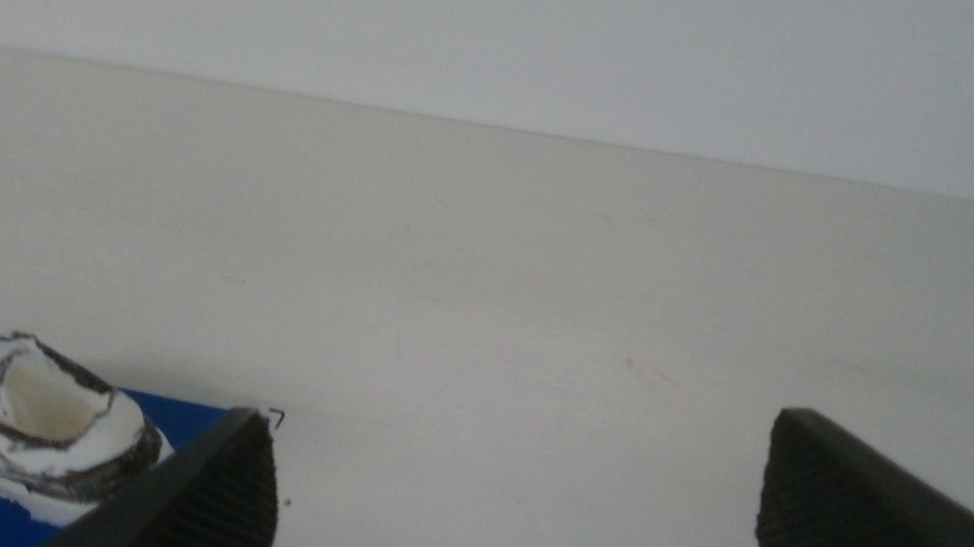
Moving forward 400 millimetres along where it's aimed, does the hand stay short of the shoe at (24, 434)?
no
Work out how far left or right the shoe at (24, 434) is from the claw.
left by 185 millimetres
